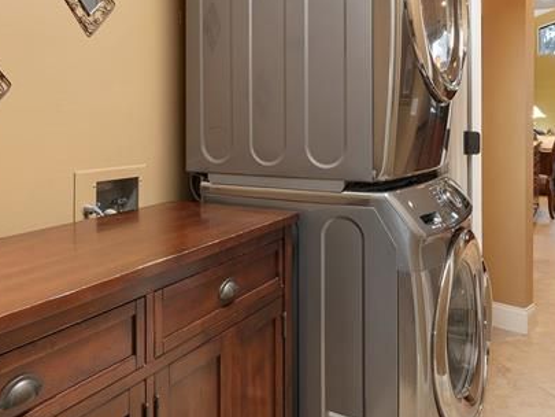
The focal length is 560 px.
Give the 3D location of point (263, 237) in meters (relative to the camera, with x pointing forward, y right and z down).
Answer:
(1.56, -0.05, 0.07)

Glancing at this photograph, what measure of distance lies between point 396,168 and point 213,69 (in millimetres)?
675

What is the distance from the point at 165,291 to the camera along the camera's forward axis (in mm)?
1206

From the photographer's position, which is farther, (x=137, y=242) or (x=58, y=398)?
(x=137, y=242)

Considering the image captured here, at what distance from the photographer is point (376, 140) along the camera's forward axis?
1571 millimetres

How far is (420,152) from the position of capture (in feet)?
5.68

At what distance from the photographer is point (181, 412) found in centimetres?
131

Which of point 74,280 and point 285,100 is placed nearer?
point 74,280

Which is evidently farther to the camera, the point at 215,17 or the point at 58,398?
the point at 215,17

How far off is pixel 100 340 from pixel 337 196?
31.7 inches

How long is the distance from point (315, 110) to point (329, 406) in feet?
2.80

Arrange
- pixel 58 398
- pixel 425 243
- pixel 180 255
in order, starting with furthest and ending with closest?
1. pixel 425 243
2. pixel 180 255
3. pixel 58 398

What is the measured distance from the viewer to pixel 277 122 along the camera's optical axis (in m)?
1.72

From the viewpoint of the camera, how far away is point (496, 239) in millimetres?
3476

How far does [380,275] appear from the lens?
1622 mm

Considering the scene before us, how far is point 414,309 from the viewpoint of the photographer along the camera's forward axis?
62.9 inches

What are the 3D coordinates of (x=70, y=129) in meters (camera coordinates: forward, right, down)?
(1.60, -0.62, -0.24)

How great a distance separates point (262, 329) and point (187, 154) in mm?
690

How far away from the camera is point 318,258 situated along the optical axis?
67.3 inches

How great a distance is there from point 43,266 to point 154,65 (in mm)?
989

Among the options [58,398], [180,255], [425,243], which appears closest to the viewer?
[58,398]

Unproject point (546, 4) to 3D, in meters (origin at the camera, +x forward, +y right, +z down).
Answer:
(7.69, 3.61, -2.80)

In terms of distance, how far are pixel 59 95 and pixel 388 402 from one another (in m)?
1.24
